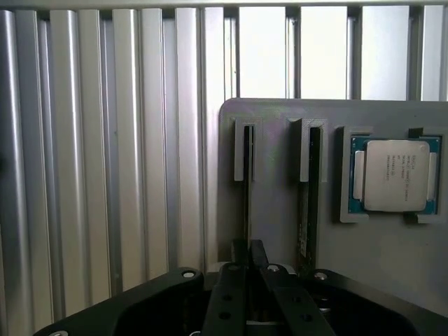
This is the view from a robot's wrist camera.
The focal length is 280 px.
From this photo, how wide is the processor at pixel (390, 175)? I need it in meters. My estimate is 0.051m.
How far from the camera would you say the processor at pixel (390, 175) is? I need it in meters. 0.159m.
